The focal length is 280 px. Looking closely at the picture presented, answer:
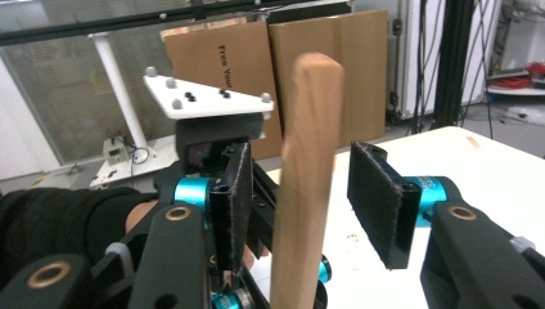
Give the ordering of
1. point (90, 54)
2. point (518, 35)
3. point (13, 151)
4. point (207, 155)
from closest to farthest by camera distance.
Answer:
point (207, 155), point (90, 54), point (13, 151), point (518, 35)

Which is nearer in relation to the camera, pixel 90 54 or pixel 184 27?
pixel 184 27

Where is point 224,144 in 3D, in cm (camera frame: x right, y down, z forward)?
(-3.2, -0.6, 18.3)

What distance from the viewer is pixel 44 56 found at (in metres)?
2.08

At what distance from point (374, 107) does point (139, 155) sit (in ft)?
5.98

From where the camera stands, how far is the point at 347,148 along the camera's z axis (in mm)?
2109

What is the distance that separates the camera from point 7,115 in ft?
7.21

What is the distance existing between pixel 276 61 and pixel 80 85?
1.61 metres

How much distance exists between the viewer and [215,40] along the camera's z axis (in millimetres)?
1677

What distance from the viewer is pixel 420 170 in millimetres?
517

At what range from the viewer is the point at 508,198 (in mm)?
416

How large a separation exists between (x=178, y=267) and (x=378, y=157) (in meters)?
0.07

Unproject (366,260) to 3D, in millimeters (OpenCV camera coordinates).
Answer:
(120, 136, 354)

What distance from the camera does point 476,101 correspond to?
2.32 metres

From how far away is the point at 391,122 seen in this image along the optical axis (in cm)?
229.2

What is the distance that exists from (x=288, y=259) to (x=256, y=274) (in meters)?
0.27

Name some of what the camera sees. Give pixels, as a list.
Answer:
- handle (307, 179)

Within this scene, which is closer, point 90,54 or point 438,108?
point 438,108
